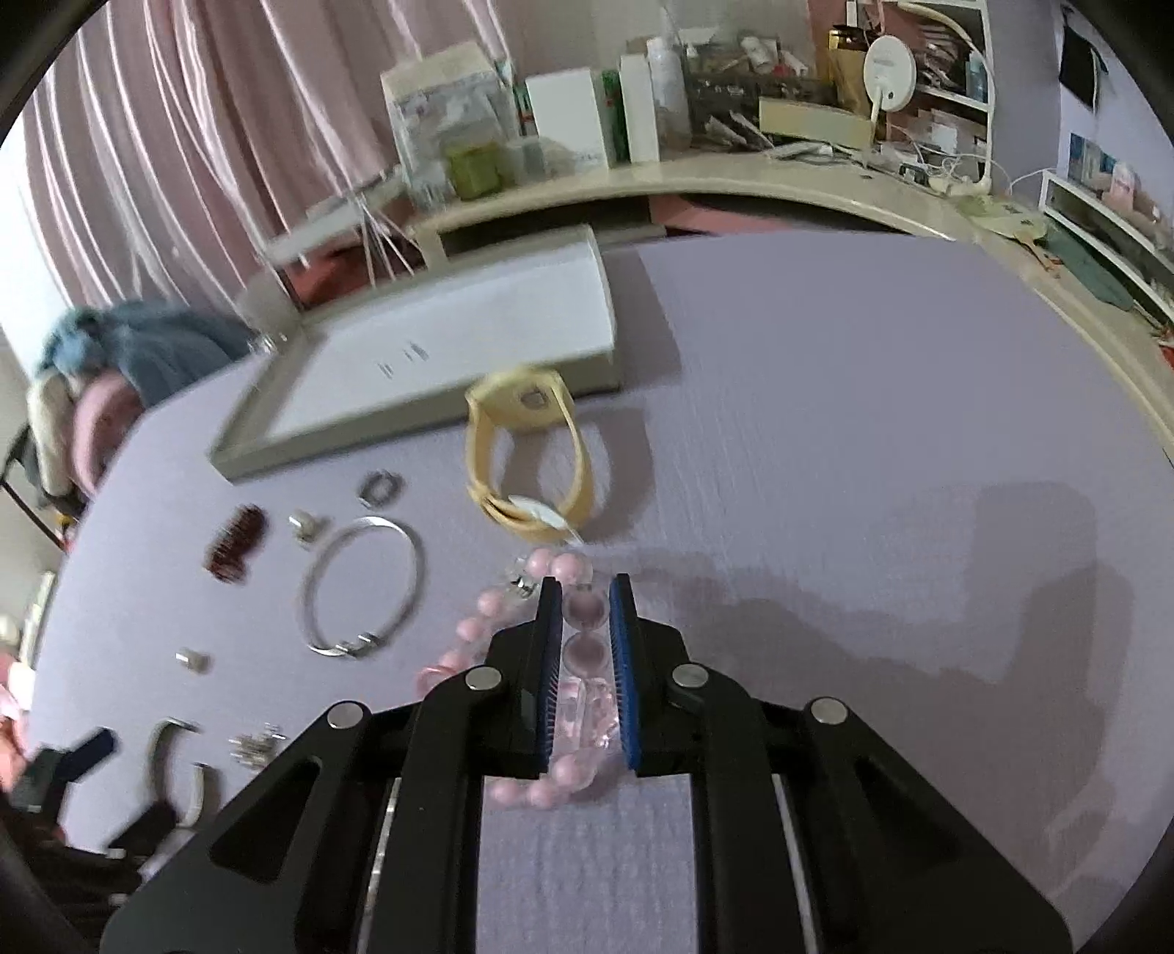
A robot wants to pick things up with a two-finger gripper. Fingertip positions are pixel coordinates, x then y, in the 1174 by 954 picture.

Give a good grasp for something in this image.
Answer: [[456, 485], [618, 459]]

